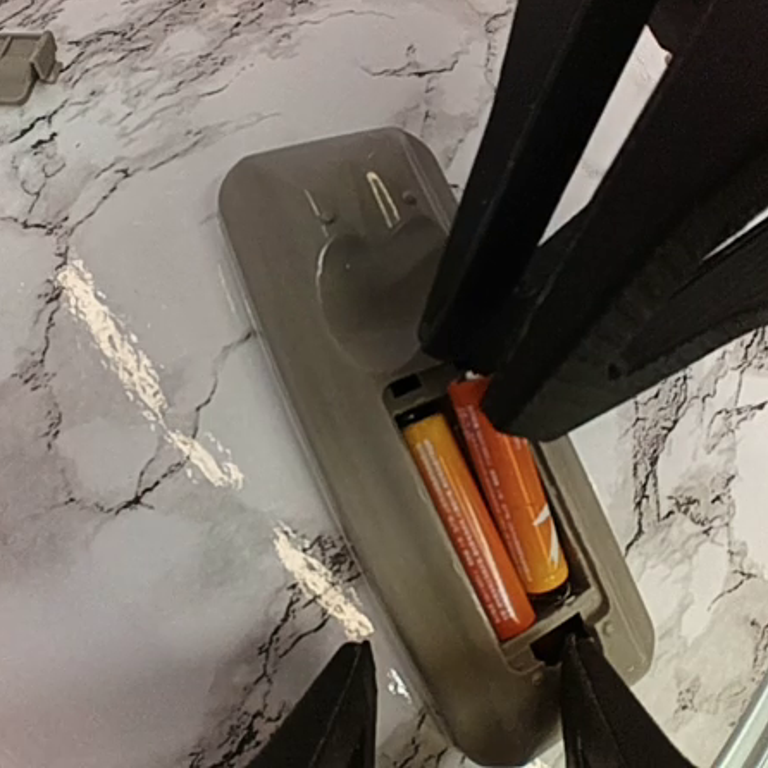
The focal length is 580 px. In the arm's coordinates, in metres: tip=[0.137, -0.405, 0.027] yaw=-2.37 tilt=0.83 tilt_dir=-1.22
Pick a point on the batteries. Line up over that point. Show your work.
Batteries: at (486, 510)
Where the gripper would land: (467, 668)
Gap right in the picture: about 0.003 m
Gap up in the picture: about 0.029 m
Picture right, in the arm's axes = (cos(yaw), sin(yaw)) = (cos(-2.37), sin(-2.37)) = (-0.717, -0.697)
Picture up, in the arm's axes = (-sin(yaw), cos(yaw)) = (0.697, -0.717)
Move = gap right * picture right + gap up * picture up = 0.003 * (-0.717, -0.697) + 0.029 * (0.697, -0.717) = (0.018, -0.023) m
New position = tip + move = (0.137, -0.405) + (0.018, -0.023) = (0.155, -0.428) m
Length of the move = sqrt(0.018^2 + (-0.023)^2) = 0.029 m
Already lined up (within 0.02 m)? 0.029 >= 0.02, so no
